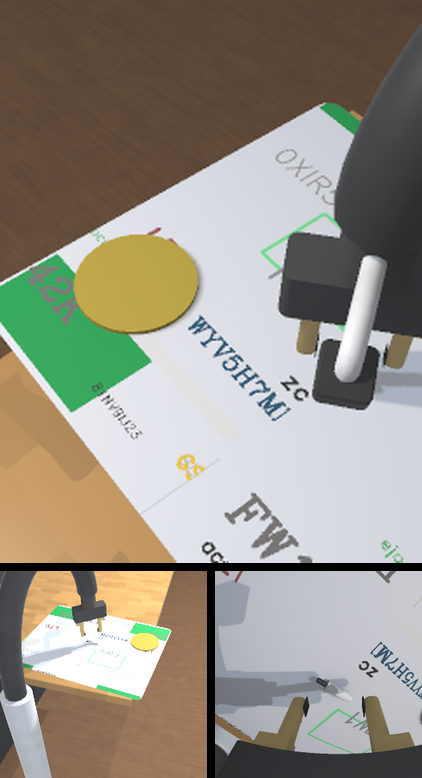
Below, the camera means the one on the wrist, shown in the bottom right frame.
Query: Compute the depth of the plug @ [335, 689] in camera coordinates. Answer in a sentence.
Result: In this image, the depth of the plug @ [335, 689] is roughly 5.9 in.
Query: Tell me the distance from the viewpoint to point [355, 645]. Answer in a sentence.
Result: The estimated depth of point [355, 645] from the camera is 5.3 in.
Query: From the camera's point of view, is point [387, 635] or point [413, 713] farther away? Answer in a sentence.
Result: Checking point [413, 713] against point [387, 635], the farther from the camera turns out to be point [413, 713].
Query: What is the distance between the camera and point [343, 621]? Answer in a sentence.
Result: The z-distance from the camera to point [343, 621] is 4.9 in.
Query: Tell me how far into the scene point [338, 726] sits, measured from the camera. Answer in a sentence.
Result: Point [338, 726] sits 7.6 in from the camera.
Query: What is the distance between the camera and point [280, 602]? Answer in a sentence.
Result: Point [280, 602] sits 4.8 in from the camera.
